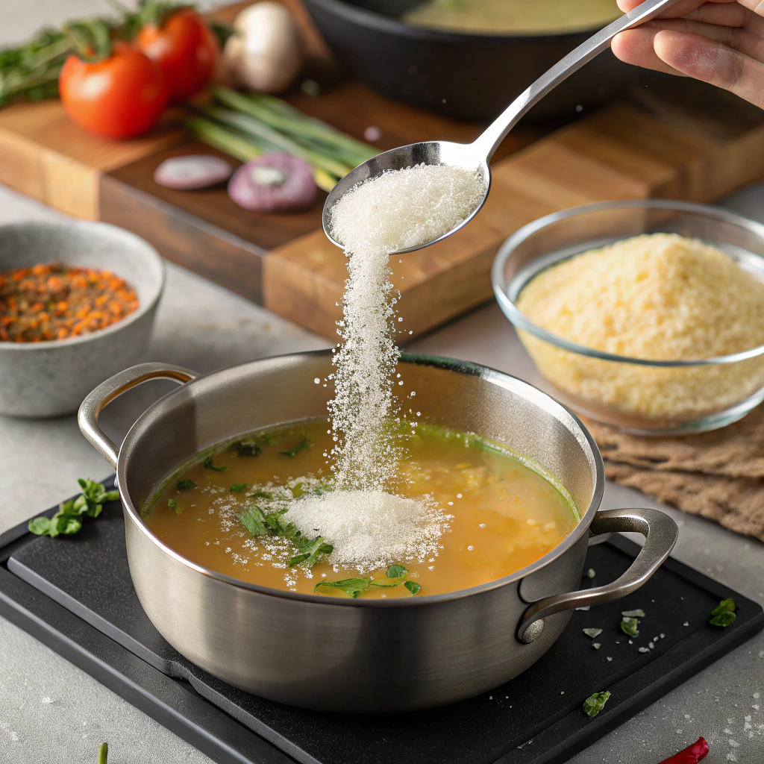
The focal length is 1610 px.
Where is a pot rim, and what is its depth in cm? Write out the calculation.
Pixel: (395, 602)
Opposite edges: (124, 503), (602, 472)
Apparent span = sqrt((602 - 124)**2 + (503 - 472)**2) = 479 px
Actual span ~ 18.9 cm
Depth = focal length * actual span / apparent span = 1610 * 18.9 / 479 = 63.5 cm
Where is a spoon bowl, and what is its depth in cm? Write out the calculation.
Pixel: (411, 160)
Opposite edges: (328, 195), (486, 159)
Apparent span = sqrt((486 - 328)**2 + (195 - 159)**2) = 162 px
Actual span ~ 7.3 cm
Depth = focal length * actual span / apparent span = 1610 * 7.3 / 162 = 72.5 cm
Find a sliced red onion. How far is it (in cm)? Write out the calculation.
Pixel: (274, 184)
Opposite edges: (228, 186), (314, 182)
Apparent span = sqrt((314 - 228)**2 + (186 - 182)**2) = 86 px
Actual span ~ 5.0 cm
Depth = focal length * actual span / apparent span = 1610 * 5.0 / 86 = 93.6 cm
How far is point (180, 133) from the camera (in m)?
1.030
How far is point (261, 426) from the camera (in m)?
0.752
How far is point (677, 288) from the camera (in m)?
0.813
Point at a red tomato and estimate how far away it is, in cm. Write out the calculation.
Pixel: (114, 92)
Opposite edges: (59, 89), (166, 96)
Apparent span = sqrt((166 - 59)**2 + (96 - 89)**2) = 107 px
Actual span ~ 6.7 cm
Depth = focal length * actual span / apparent span = 1610 * 6.7 / 107 = 100.8 cm
